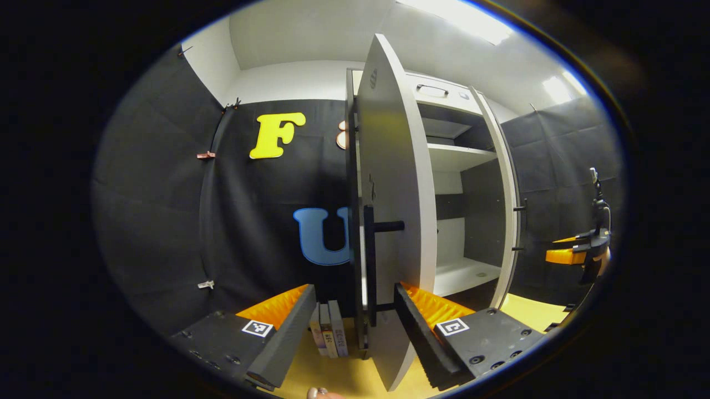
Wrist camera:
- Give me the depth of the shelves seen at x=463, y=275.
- About 473 mm from the camera.
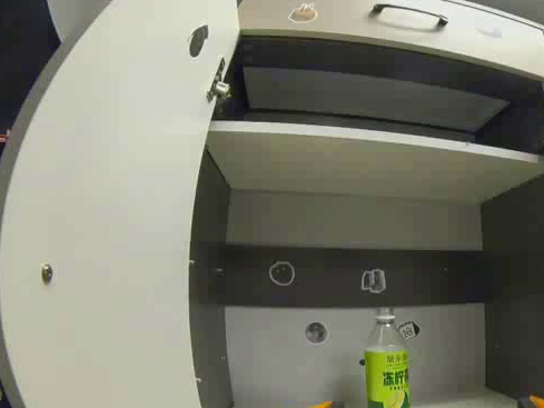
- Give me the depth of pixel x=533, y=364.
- About 386 mm from the camera.
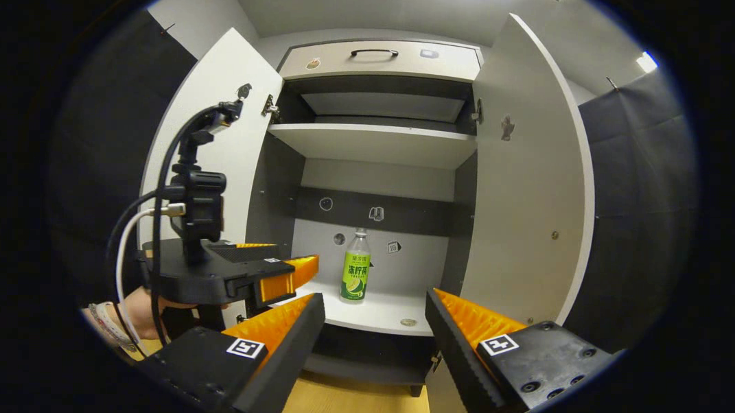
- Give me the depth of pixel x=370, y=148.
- About 529 mm from the camera.
